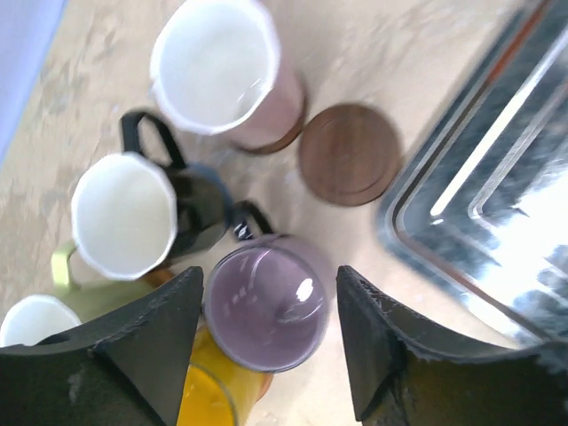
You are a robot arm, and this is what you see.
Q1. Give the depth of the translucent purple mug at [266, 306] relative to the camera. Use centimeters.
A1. Approximately 30.3 cm.

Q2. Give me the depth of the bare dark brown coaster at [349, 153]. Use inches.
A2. Approximately 11.8 in.

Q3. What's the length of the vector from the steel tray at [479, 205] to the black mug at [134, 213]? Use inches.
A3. Approximately 10.8 in.

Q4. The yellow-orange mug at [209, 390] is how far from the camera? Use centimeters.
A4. Approximately 25.9 cm.

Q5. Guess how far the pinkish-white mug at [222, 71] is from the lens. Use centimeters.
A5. Approximately 27.2 cm.

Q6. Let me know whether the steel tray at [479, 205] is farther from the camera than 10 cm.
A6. Yes.

